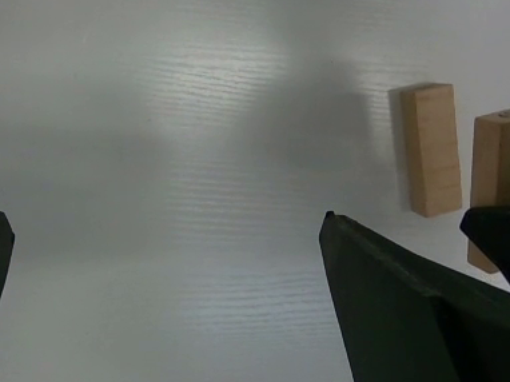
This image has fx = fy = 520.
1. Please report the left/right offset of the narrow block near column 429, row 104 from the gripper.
Right by 14.4cm.
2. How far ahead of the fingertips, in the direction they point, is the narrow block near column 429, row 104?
~12.9cm.
